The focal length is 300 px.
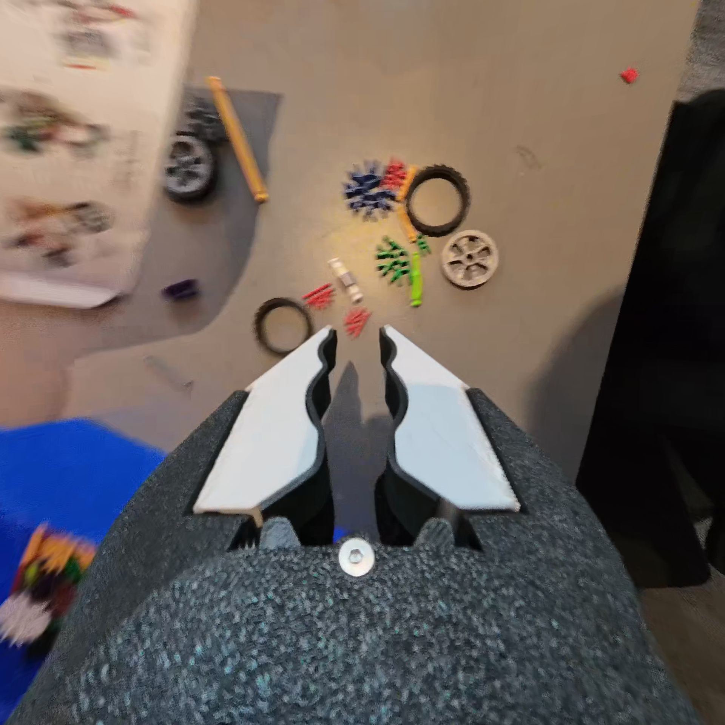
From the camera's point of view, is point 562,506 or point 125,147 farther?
point 125,147

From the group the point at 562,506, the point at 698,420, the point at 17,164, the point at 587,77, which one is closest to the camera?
the point at 562,506

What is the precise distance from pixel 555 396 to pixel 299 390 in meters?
0.207

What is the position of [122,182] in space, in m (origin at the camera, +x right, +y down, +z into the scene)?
(-0.105, -0.079, 0.133)

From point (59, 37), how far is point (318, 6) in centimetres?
17.6

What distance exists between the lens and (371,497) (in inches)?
9.33

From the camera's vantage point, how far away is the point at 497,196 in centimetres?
21.3

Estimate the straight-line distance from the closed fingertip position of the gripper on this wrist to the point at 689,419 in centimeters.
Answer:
28.9

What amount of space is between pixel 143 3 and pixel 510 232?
0.220 m

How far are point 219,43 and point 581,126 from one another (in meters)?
0.256

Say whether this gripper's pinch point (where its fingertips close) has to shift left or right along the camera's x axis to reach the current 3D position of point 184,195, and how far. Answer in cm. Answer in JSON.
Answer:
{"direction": "left", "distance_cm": 12.7}

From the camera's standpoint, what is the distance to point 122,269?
0.503 ft

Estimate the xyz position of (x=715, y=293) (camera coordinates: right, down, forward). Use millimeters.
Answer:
(243, -47, 209)

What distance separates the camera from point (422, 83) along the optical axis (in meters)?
0.208

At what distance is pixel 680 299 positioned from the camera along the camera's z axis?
0.713 feet

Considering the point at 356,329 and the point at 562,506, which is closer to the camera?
the point at 562,506

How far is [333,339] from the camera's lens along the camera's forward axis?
5.13 inches

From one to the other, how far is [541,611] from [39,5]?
0.733 feet

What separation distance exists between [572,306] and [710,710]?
1712mm

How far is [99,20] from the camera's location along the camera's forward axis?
0.116 meters

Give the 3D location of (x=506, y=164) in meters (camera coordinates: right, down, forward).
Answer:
(0.100, -0.137, 0.211)

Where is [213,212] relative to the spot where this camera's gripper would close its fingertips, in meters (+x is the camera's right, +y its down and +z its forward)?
(-0.109, -0.094, 0.072)

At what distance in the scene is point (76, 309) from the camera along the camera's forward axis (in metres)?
0.235

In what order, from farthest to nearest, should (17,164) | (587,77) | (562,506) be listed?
(587,77), (17,164), (562,506)

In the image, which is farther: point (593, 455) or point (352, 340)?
point (593, 455)

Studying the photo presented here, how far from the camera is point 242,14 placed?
8.24 inches

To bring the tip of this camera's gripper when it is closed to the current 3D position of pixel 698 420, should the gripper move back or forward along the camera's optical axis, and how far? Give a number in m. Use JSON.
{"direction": "forward", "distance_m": 0.094}
